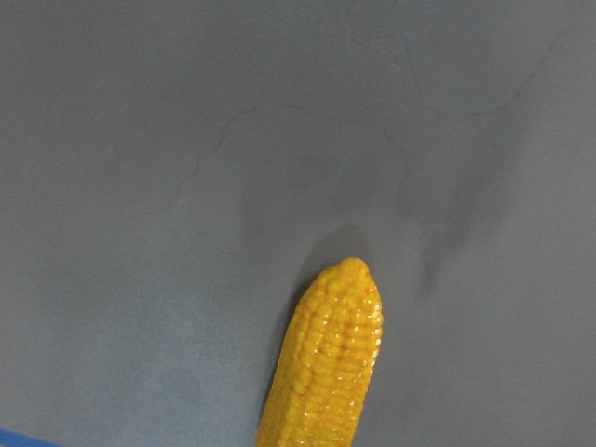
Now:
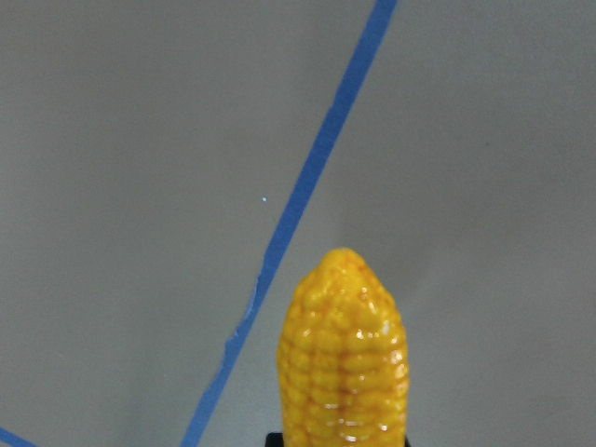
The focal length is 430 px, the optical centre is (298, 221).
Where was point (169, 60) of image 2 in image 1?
out of view
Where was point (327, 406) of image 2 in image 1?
moved
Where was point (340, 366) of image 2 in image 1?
moved
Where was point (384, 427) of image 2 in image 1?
moved
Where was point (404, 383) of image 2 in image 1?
moved
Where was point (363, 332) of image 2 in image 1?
moved
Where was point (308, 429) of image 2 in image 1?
moved
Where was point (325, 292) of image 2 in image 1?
moved
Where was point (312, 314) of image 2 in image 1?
moved
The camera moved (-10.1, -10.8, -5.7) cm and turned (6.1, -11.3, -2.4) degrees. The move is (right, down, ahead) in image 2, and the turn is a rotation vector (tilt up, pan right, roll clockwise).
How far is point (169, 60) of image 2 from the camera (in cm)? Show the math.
Match in image 1: out of view, so can't triangulate
Depth ~ 22.6 cm
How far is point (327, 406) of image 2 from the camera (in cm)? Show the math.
Match in image 1: it moved, so can't triangulate
Depth ~ 15.7 cm
